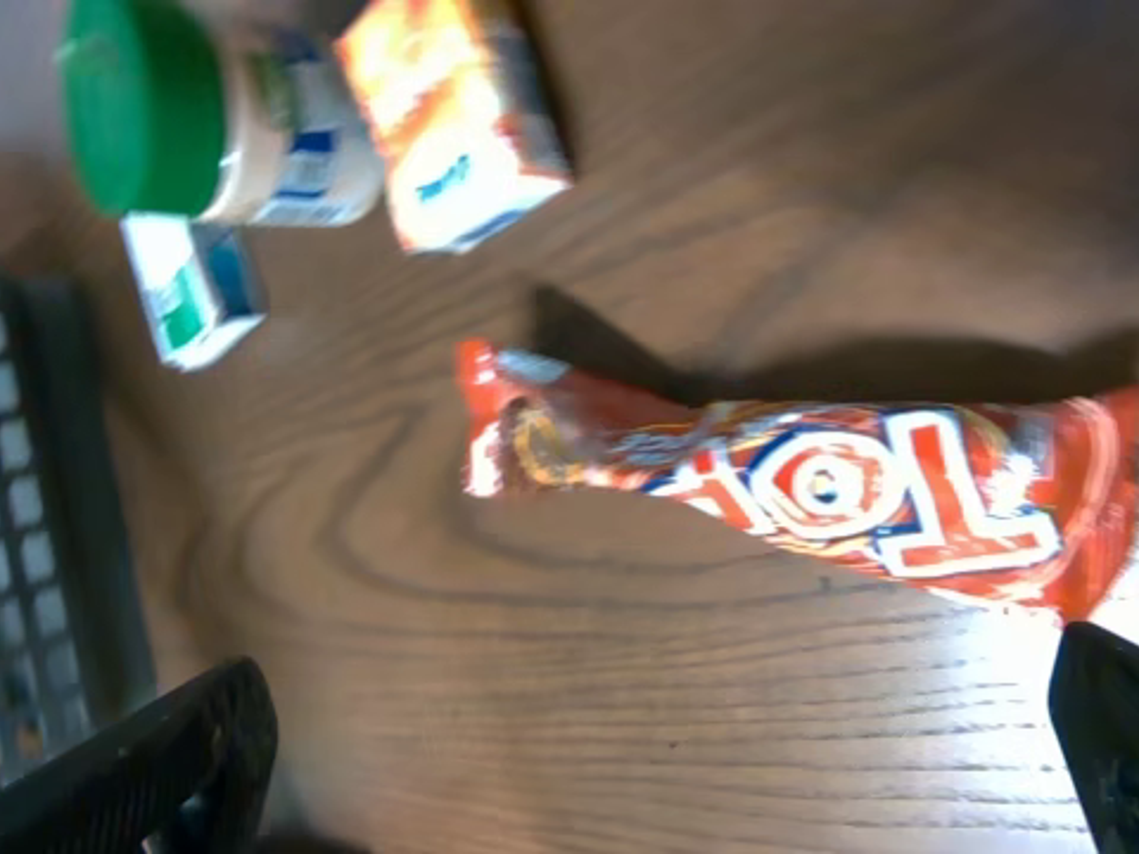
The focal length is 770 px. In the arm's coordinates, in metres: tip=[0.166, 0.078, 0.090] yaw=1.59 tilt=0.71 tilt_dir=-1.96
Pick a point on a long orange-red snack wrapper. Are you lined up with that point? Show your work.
Long orange-red snack wrapper: at (969, 501)
Spot straight below the gripper: (888, 545)
Gap right in the picture ≈ 0.015 m
Gap up in the picture ≈ 0.012 m
Picture right, in the arm's axes = (cos(yaw), sin(yaw)) = (cos(1.59), sin(1.59)) = (-0.019, 1.000)
Picture up, in the arm's axes = (-sin(yaw), cos(yaw)) = (-1.000, -0.019)
Move = gap right × picture right + gap up × picture up = 0.015 × (-0.019, 1.000) + 0.012 × (-1.000, -0.019) = (-0.012, 0.015) m
Goal = tip + move = (0.166, 0.078) + (-0.012, 0.015) = (0.154, 0.093) m
Length of the move = √((-0.012)² + 0.015²) = 0.019 m
Lined up (within 0.02 m)? 0.019 < 0.02, so yes
